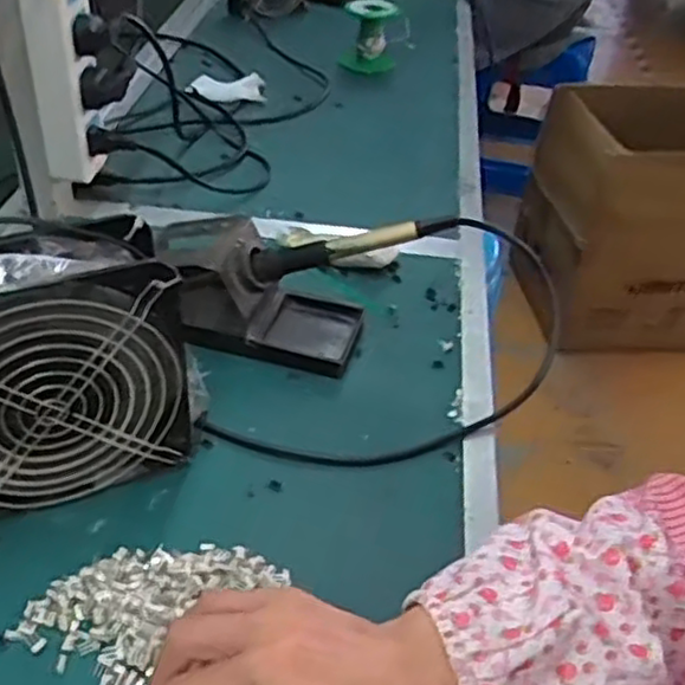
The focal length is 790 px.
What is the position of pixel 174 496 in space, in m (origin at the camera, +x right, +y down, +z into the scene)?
(-0.099, 0.091, 0.461)

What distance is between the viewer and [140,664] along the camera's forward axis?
1.232 feet

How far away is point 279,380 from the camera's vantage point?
552mm

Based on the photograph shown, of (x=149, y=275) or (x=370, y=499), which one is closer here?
(x=149, y=275)

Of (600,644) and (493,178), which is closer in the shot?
(600,644)

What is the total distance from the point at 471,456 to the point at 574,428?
3.862 ft

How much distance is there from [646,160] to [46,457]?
1.458 metres

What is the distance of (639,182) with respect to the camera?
162.7 cm

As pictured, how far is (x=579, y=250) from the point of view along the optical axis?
5.655 ft

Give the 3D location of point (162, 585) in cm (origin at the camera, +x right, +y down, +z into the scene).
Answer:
(-9.3, 12.5, 40.3)

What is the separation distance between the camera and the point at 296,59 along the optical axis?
3.361 feet

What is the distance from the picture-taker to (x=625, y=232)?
1.703 metres

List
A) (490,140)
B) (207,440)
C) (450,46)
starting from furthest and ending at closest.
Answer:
(490,140), (450,46), (207,440)

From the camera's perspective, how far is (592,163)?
5.553ft

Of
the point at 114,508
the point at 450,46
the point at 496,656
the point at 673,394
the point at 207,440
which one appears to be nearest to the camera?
the point at 496,656

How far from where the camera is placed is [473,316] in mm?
620

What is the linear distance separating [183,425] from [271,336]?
12.1 centimetres

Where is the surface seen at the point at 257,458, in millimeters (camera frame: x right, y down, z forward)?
(-53, 72, 487)

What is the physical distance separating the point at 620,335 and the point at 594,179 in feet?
1.253

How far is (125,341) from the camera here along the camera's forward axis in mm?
404

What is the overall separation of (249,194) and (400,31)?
414 millimetres

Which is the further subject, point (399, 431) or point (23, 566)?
point (399, 431)

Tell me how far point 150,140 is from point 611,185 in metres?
1.127
